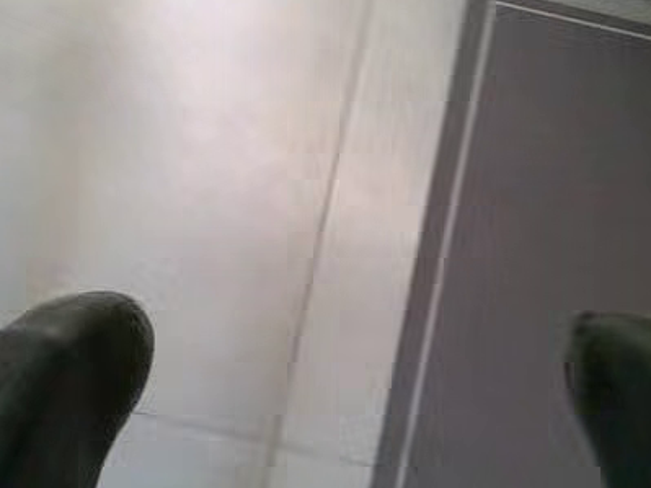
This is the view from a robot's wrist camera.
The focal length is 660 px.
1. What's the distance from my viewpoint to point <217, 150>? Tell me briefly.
Looking through the camera, point <217, 150> is about 72.1 cm away.
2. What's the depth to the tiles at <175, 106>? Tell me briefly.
Measured from the camera, the tiles at <175, 106> is 73.0 cm away.
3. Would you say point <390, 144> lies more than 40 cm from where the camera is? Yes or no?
Yes.
